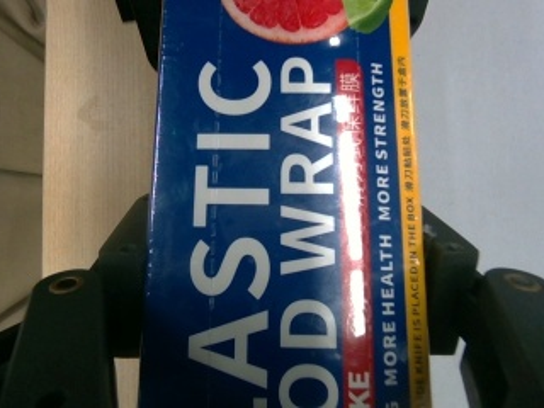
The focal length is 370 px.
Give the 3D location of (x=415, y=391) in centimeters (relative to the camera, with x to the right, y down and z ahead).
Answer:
(2.6, 3.5, 7.0)

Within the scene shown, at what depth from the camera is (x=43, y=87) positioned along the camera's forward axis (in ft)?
0.64

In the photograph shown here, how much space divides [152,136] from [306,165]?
0.13 m

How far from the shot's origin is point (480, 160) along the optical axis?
17.2 centimetres

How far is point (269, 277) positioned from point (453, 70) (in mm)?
156

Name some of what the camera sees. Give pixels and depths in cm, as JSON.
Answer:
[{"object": "box", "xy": [274, 211], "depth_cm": 7.2}]

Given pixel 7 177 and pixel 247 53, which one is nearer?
pixel 247 53

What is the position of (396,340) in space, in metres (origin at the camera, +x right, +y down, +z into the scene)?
(0.023, 0.026, 0.070)

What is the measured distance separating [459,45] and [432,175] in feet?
0.21

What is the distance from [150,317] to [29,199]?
16.0 cm

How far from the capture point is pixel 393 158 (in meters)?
0.07

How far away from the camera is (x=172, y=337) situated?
0.222ft

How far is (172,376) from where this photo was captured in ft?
0.22

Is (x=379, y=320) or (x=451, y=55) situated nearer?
(x=379, y=320)

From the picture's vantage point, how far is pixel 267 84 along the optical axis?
0.247 feet

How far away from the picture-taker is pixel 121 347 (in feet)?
0.24

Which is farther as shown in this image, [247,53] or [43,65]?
[43,65]

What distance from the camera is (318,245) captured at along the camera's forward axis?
7.2 centimetres
